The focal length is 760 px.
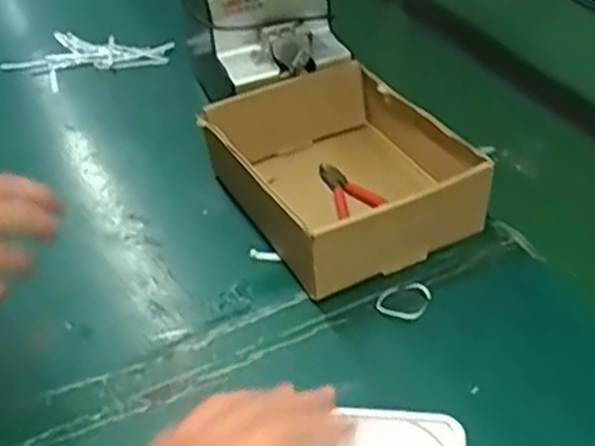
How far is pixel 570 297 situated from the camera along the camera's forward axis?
623mm

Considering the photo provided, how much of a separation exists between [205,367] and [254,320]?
0.181 feet

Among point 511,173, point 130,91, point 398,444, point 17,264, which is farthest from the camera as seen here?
point 130,91

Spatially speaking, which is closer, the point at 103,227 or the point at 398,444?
the point at 398,444

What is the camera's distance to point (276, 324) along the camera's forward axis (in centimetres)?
57.9

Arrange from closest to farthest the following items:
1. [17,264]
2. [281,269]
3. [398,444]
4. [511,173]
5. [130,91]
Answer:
[398,444] → [17,264] → [281,269] → [511,173] → [130,91]

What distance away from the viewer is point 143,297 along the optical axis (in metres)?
0.608

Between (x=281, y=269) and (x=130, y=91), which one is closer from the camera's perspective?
(x=281, y=269)

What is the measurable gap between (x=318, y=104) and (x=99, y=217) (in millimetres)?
234

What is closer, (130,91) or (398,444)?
(398,444)

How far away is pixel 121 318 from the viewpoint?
0.589 metres

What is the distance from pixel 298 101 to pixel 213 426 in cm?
39.3

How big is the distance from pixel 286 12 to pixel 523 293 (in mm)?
345

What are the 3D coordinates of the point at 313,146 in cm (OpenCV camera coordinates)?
(1.6, -7.6, 74.4)

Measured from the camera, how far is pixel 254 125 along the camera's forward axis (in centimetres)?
71.3

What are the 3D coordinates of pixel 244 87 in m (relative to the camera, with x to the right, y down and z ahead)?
(-0.049, -0.127, 0.705)

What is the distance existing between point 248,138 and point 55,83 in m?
0.311

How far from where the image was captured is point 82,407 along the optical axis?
1.742 ft

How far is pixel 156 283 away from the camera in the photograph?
620 mm

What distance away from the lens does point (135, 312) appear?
59.2 centimetres

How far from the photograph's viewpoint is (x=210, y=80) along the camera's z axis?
831 mm

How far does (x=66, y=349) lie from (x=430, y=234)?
0.295 metres

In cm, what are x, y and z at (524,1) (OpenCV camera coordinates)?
(39.2, -38.2, 129.7)
